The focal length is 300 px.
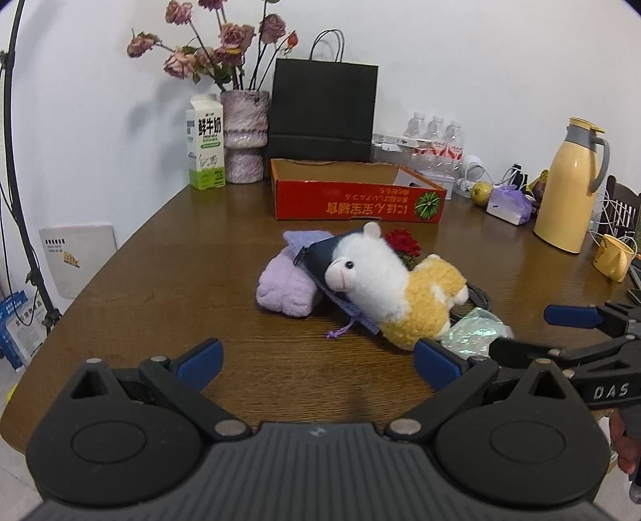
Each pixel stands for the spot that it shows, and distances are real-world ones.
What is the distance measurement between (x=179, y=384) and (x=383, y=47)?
89.0 centimetres

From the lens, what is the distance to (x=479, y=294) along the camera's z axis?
32.2cm

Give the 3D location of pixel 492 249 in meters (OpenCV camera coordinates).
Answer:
(0.311, -0.031, 0.473)

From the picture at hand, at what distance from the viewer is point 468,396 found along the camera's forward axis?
0.070m

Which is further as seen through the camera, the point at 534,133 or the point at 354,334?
the point at 534,133

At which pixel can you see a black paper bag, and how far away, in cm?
(325, 108), 64.2 cm

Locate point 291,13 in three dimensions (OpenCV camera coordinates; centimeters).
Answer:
(-7.5, -68.3, 58.8)

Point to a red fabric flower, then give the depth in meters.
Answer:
[405, 242], 0.395 meters

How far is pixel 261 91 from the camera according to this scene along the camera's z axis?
612 mm

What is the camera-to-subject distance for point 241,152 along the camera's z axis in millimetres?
675

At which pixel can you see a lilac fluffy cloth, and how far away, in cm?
(282, 289), 26.6 cm

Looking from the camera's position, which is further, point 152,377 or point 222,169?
point 222,169

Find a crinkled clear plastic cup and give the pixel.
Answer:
(477,332)

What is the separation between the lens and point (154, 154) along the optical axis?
746 mm

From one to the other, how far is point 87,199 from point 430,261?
105.6 centimetres

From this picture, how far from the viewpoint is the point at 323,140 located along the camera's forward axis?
678 mm

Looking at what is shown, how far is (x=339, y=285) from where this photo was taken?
23.6 cm

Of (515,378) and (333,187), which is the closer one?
(515,378)

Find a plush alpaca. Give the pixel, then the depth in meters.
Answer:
(401, 287), 0.228 meters

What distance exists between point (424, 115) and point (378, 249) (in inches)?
27.53

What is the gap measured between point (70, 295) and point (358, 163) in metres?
1.233

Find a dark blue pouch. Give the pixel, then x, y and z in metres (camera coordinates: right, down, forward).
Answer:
(317,261), at (-0.001, -0.006, 0.277)

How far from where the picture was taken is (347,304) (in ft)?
0.911
